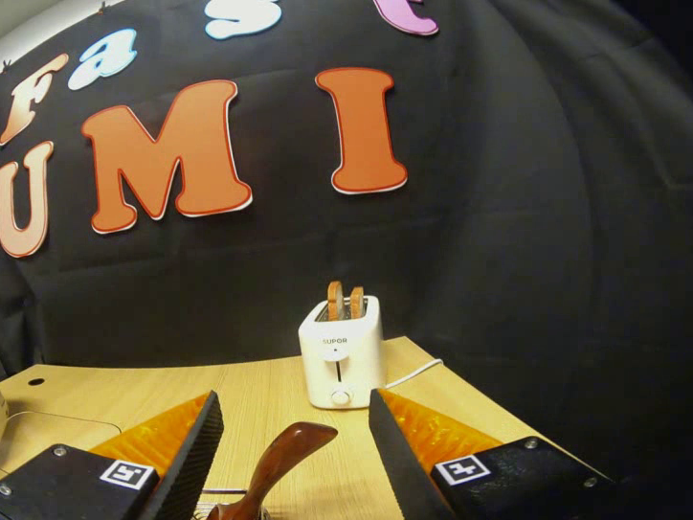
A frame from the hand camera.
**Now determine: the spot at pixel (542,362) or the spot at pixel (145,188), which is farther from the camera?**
the spot at pixel (542,362)

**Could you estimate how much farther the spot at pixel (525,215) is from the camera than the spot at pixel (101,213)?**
10.3 cm

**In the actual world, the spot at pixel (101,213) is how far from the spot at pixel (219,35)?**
53.7 cm

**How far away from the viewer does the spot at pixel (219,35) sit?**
47.3 cm

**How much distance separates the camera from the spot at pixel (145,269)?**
54.0 cm

